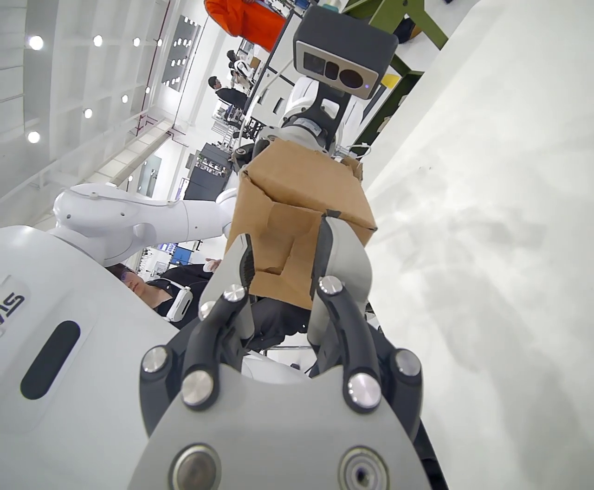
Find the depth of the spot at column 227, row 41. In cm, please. 510.2
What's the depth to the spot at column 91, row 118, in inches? 176.9
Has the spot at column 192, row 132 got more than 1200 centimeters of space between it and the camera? no
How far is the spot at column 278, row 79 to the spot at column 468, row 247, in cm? 174.6
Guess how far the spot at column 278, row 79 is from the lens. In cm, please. 156.5
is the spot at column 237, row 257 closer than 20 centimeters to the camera yes
